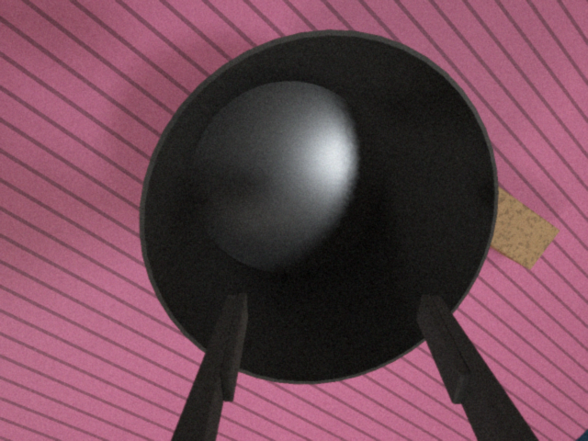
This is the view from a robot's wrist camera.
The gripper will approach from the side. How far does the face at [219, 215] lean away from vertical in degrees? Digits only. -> 90
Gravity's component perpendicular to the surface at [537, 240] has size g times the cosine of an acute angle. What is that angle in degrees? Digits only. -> 0
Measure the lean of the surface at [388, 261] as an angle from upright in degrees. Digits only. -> 5
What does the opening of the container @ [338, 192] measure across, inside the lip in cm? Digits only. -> 11.2
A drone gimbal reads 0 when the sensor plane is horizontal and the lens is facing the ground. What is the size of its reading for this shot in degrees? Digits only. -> 20
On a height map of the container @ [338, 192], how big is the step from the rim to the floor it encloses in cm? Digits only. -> 7.9
